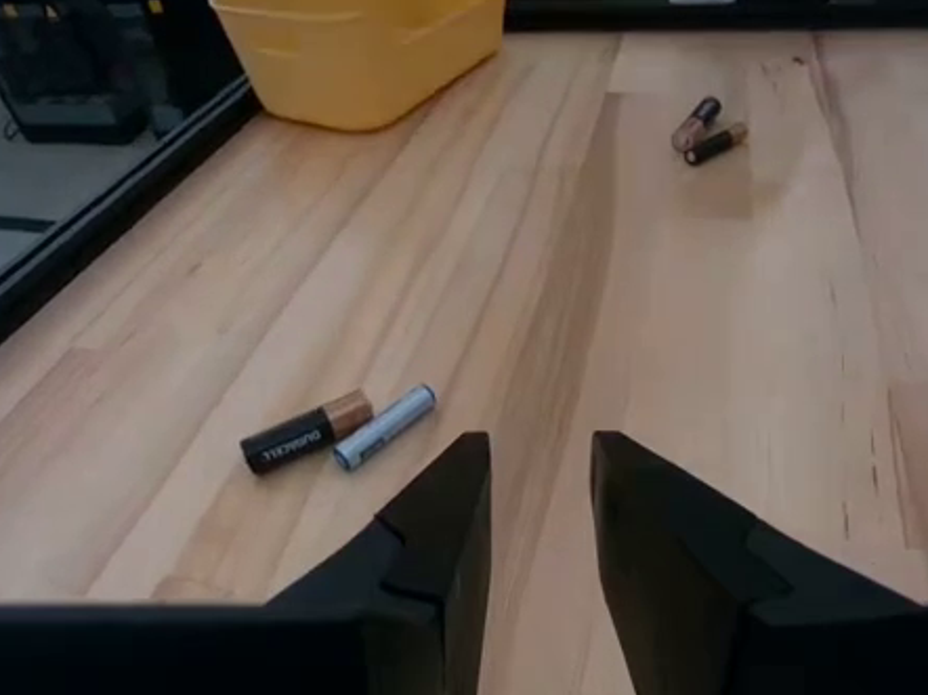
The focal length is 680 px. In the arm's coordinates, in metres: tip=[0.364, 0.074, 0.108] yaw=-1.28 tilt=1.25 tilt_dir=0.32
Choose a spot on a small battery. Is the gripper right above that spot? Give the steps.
Small battery: at (414, 404)
Spot straight below the gripper: below the picture
Offset right in the picture ≈ -0.040 m
Offset up in the picture ≈ 0.113 m
Picture right, in the arm's axes = (cos(yaw), sin(yaw)) = (cos(-1.28), sin(-1.28)) = (0.287, -0.958)
Picture up, in the arm's axes = (-sin(yaw), cos(yaw)) = (0.958, 0.287)
Move = offset right * picture right + offset up * picture up = -0.040 * (0.287, -0.958) + 0.113 * (0.958, 0.287) = (0.097, 0.071) m
New position = tip + move = (0.364, 0.074) + (0.097, 0.071) = (0.461, 0.145) m
Length of the move = sqrt(0.097^2 + 0.071^2) = 0.120 m
Lined up (within 0.02 m)? 0.120 >= 0.02, so no
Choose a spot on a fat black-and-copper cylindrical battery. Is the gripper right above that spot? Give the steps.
Fat black-and-copper cylindrical battery: at (326, 423)
Spot straight below the gripper: below the picture
Offset right in the picture ≈ -0.072 m
Offset up in the picture ≈ 0.105 m
Picture right, in the arm's axes = (cos(yaw), sin(yaw)) = (cos(-1.28), sin(-1.28)) = (0.287, -0.958)
Picture up, in the arm's axes = (-sin(yaw), cos(yaw)) = (0.958, 0.287)
Move = offset right * picture right + offset up * picture up = -0.072 * (0.287, -0.958) + 0.105 * (0.958, 0.287) = (0.080, 0.099) m
New position = tip + move = (0.364, 0.074) + (0.080, 0.099) = (0.444, 0.173) m
Length of the move = sqrt(0.080^2 + 0.099^2) = 0.127 m
Lined up (within 0.02 m)? 0.127 >= 0.02, so no
